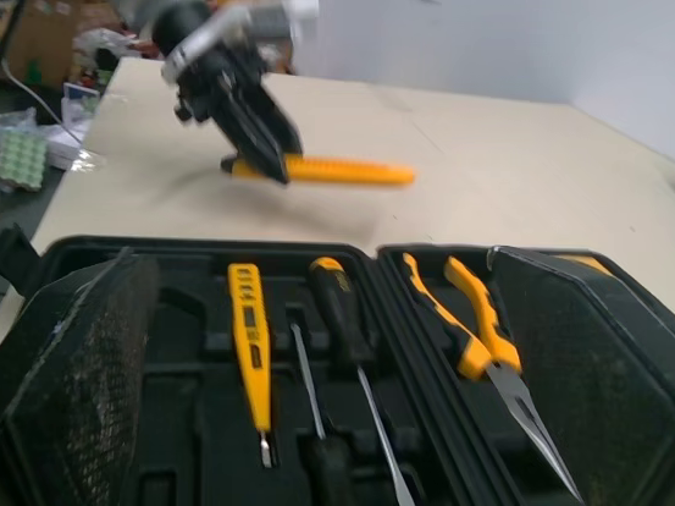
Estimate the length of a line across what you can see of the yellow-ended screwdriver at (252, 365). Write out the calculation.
Physical size: about 1.4 cm
Endpoints: (239, 367), (268, 363)
Size in the image = sqrt((268 - 239)^2 + (367 - 363)^2) = 29 px
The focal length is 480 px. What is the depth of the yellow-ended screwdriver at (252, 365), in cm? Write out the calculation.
Depth = focal length * physical size / size in the image = 480 * 1.4 / 29 = 23.2 cm
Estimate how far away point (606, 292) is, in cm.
6.8
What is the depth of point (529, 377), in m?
0.084
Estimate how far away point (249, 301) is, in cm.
26.4
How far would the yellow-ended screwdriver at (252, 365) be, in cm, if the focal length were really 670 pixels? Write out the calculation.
Depth = focal length * physical size / size in the image = 670 * 1.4 / 29 = 32.3 cm
